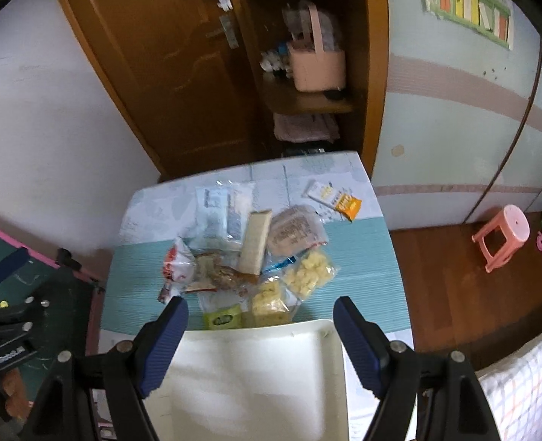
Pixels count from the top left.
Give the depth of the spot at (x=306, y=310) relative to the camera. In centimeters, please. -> 36.4
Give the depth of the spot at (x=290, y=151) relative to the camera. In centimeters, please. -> 99.6
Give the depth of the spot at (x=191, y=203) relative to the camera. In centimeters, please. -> 54.5
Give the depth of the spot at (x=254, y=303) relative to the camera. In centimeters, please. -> 35.7
